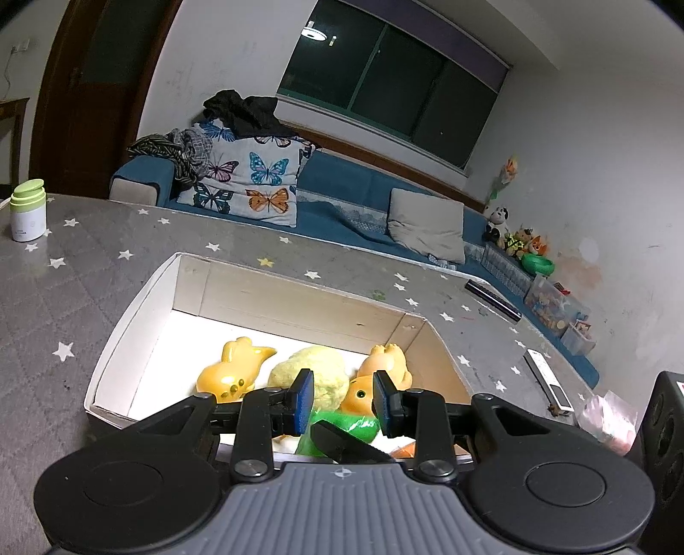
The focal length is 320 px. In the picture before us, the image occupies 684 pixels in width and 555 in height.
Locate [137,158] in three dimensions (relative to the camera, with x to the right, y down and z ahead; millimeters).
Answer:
(-870, -599, 1027)

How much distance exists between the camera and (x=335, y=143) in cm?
201.6

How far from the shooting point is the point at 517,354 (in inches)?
21.11

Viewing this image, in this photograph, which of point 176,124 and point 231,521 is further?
point 176,124

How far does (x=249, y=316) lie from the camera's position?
31.6 centimetres

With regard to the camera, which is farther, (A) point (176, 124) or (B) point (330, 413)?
(A) point (176, 124)

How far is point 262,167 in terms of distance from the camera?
144.6cm

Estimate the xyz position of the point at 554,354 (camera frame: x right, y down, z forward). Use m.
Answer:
(0.486, 0.125, 0.614)

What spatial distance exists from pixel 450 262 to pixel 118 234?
2.00 metres

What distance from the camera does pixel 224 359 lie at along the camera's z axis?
231 millimetres

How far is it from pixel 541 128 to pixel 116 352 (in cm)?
310.1

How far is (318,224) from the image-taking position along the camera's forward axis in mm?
1688

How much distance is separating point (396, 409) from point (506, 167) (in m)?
2.88

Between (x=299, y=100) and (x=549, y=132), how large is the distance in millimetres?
2112

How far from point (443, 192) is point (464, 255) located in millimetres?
751

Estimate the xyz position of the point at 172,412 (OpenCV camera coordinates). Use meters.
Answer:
(-0.051, 0.033, 0.080)

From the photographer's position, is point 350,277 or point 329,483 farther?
point 350,277

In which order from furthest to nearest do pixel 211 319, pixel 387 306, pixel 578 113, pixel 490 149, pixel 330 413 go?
pixel 490 149 > pixel 578 113 > pixel 387 306 > pixel 211 319 > pixel 330 413

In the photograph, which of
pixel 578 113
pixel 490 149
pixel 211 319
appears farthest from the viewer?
pixel 490 149

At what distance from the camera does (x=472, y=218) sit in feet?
7.74

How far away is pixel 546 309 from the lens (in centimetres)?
178.1

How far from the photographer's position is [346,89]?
221.9 centimetres

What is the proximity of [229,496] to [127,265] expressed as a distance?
1.249 ft
